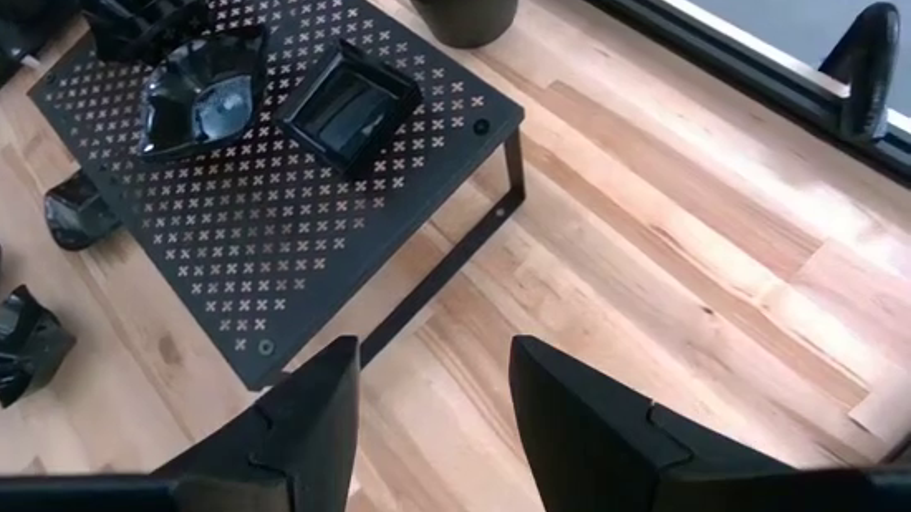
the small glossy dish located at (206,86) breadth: 7.9 centimeters.
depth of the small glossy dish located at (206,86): 33.2 centimeters.
